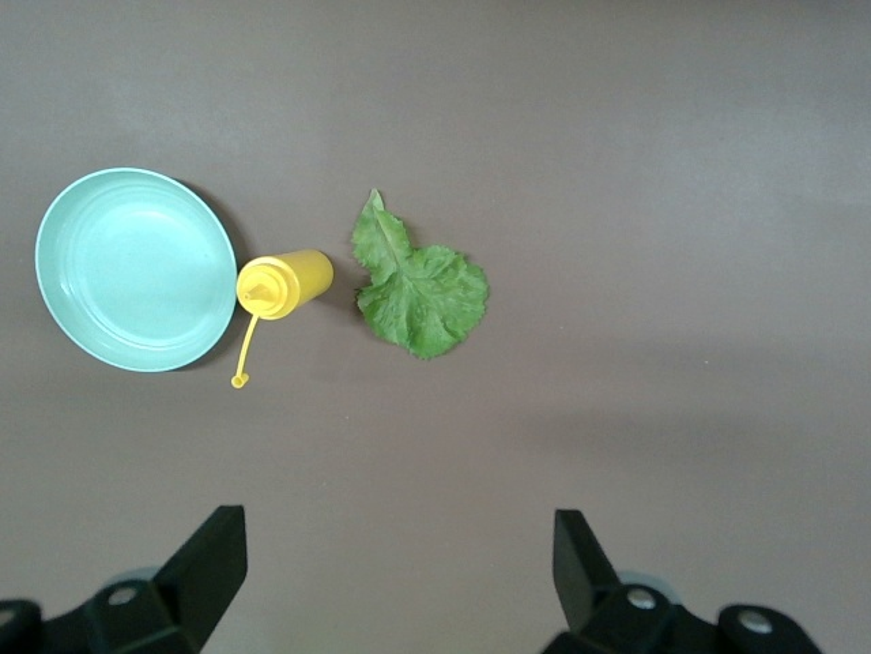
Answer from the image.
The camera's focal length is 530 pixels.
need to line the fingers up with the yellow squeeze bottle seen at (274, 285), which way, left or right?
Left
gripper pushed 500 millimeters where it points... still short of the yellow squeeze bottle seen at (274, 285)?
Nope
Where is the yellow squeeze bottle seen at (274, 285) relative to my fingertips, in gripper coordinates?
Left by 107 millimeters, up by 66 millimeters, forward by 229 millimeters
